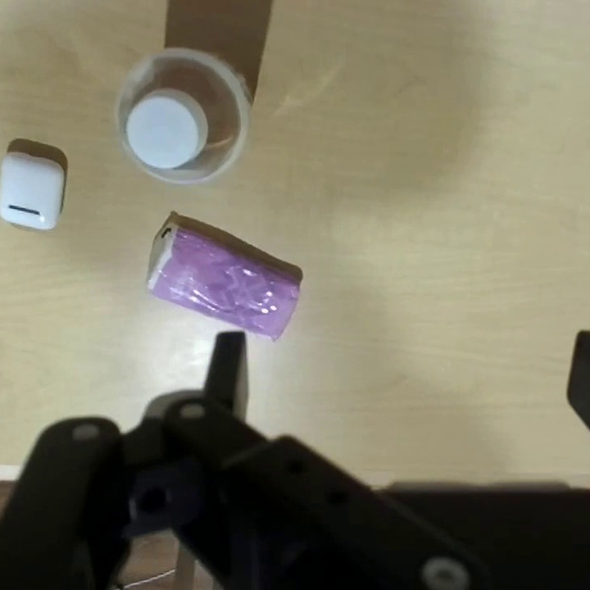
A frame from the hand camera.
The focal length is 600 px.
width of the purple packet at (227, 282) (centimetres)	6.6
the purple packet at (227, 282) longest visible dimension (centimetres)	12.2
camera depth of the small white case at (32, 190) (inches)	17.2
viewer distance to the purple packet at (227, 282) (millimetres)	472
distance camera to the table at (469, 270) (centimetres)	50.2
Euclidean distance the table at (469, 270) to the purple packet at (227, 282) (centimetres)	20.1
